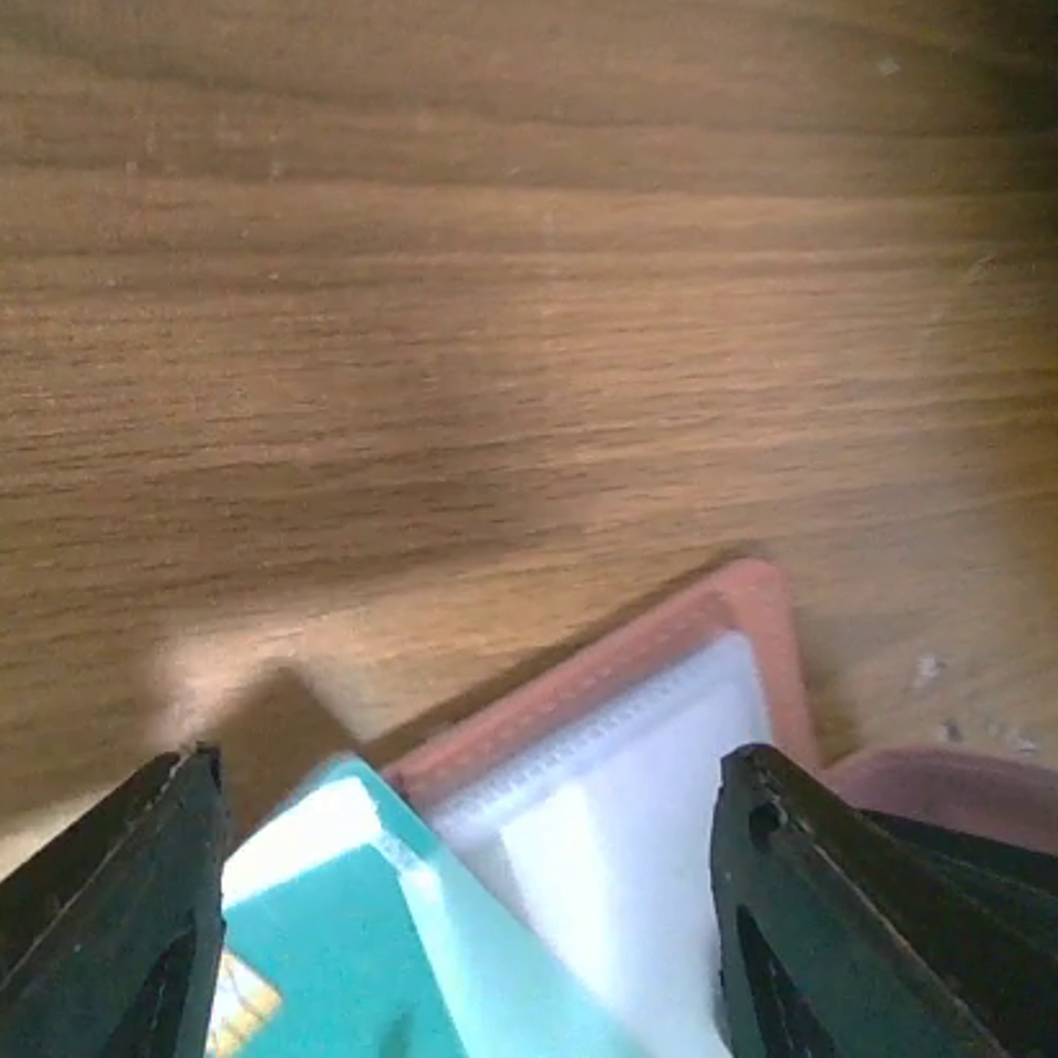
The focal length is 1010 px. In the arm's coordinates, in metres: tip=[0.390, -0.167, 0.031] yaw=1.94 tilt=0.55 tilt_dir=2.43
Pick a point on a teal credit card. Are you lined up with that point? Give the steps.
Teal credit card: at (369, 948)
Going straight down, the gripper lands at: (374, 722)
Gap right in the image ≈ -0.007 m
Gap up in the image ≈ -0.020 m
Image right, in the arm's axes = (cos(yaw), sin(yaw)) = (cos(1.94), sin(1.94)) = (-0.361, 0.933)
Image up, in the arm's axes = (-sin(yaw), cos(yaw)) = (-0.933, -0.361)
Move = gap right * image right + gap up * image up = -0.007 * (-0.361, 0.933) + (-0.020) * (-0.933, -0.361) = (0.021, 0.001) m
Goal = tip + move = (0.390, -0.167) + (0.021, 0.001) = (0.411, -0.166) m
Length of the move = sqrt(0.021^2 + 0.001^2) = 0.021 m
Lined up (within 0.02 m)? 0.021 >= 0.02, so no
